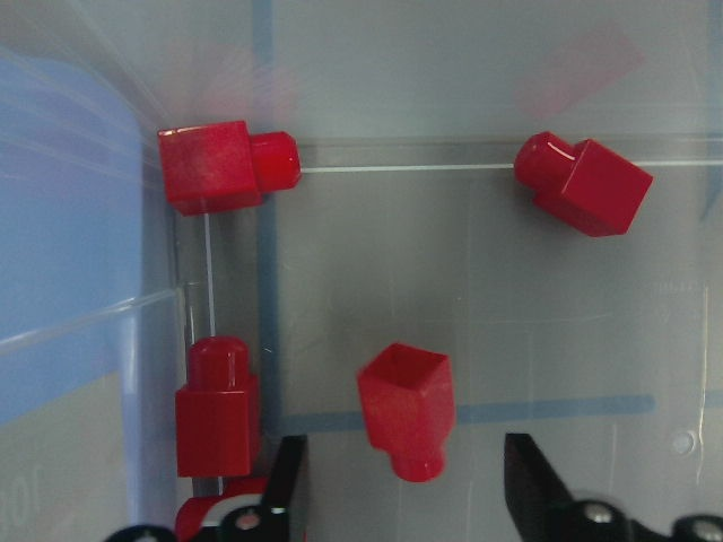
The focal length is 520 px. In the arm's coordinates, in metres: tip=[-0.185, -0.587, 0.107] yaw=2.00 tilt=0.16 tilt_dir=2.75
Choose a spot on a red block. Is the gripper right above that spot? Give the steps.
Red block: at (406, 412)
Going straight down, the gripper lands at: (377, 407)
Offset right in the image ≈ 0.010 m
Offset up in the image ≈ -0.001 m
Image right, in the arm's axes = (cos(yaw), sin(yaw)) = (cos(2.00), sin(2.00)) = (-0.416, 0.909)
Image up, in the arm's axes = (-sin(yaw), cos(yaw)) = (-0.909, -0.416)
Move = offset right × image right + offset up × image up = 0.010 × (-0.416, 0.909) + (-0.001) × (-0.909, -0.416) = (-0.003, 0.010) m
New position = tip + move = (-0.185, -0.587) + (-0.003, 0.010) = (-0.188, -0.577) m
Length of the move = √((-0.003)² + 0.010²) = 0.010 m
Lined up (within 0.02 m)? 0.010 < 0.02, so yes
